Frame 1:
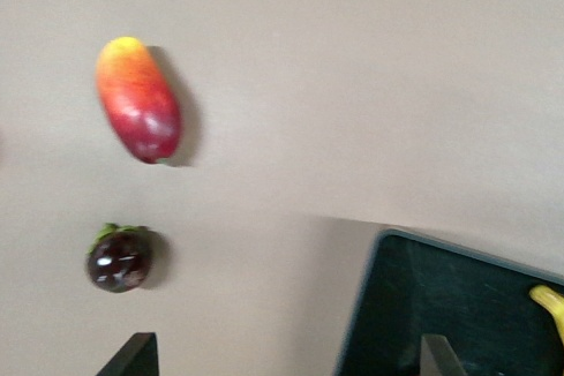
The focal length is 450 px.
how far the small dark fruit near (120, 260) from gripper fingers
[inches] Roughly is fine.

around 12 in

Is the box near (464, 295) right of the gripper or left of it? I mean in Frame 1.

right

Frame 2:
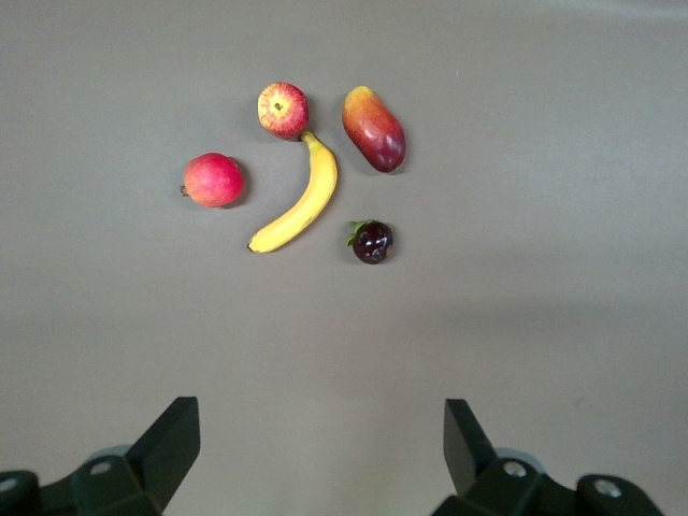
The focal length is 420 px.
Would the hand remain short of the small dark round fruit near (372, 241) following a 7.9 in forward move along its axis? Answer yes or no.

yes

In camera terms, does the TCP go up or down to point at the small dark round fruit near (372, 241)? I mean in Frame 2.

up

